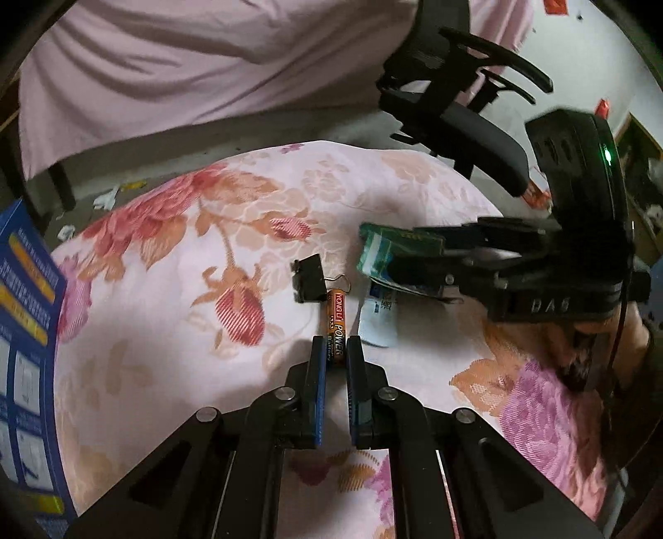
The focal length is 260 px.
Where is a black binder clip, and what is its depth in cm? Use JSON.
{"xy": [309, 279], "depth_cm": 13.9}
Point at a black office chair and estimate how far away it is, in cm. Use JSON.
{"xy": [456, 95], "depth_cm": 35.6}
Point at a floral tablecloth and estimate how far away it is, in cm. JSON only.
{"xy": [174, 332], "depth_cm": 10.1}
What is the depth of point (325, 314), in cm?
13.2
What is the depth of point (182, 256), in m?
0.124
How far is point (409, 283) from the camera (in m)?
0.143
